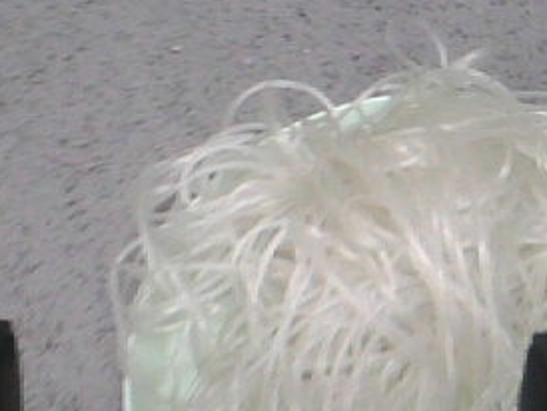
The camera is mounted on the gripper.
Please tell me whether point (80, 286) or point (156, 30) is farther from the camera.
point (156, 30)
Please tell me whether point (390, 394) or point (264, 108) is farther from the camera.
point (264, 108)
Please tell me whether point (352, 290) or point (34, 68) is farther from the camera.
point (34, 68)
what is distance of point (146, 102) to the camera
roughly 369 mm
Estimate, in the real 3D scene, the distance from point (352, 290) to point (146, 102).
roughly 165 mm
